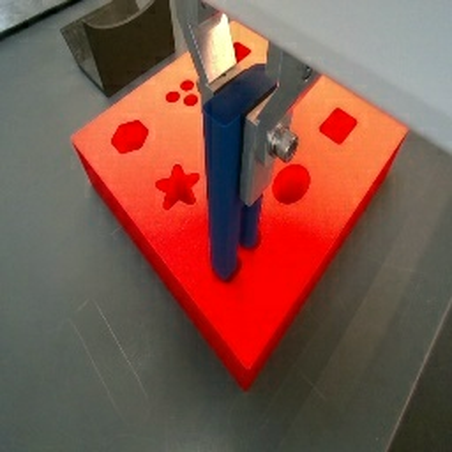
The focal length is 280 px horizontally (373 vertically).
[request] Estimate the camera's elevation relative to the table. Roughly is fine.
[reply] 22 cm
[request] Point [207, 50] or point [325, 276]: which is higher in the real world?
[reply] point [207, 50]
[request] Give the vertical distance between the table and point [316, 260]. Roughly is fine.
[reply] 5 cm
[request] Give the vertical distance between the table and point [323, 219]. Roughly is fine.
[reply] 5 cm
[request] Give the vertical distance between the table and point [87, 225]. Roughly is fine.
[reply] 0 cm
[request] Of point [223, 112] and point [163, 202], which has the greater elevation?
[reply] point [223, 112]
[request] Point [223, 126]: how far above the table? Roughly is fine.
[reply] 15 cm
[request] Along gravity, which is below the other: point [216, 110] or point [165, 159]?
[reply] point [165, 159]
